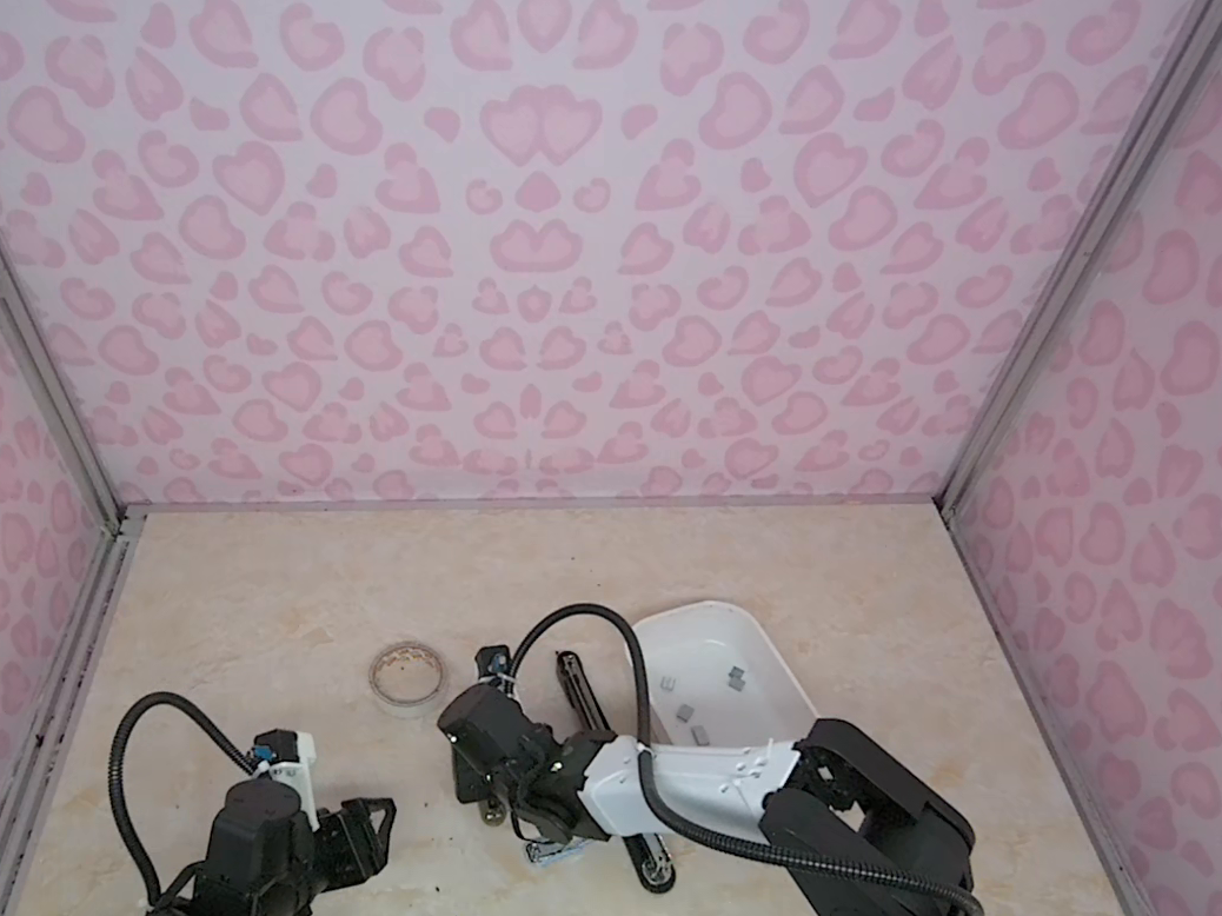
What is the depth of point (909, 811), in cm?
53.2
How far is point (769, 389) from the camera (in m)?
1.126
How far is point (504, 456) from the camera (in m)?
1.210
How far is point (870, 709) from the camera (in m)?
1.022
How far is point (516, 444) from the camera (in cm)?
119.3
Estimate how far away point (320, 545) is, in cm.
119.9
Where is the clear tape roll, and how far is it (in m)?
(405, 672), 1.056 m
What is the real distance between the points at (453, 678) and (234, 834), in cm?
44.3
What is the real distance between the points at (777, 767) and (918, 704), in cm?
57.6
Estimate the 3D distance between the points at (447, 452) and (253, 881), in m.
0.691
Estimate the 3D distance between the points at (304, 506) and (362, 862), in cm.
63.7
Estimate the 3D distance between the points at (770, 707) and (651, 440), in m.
0.391
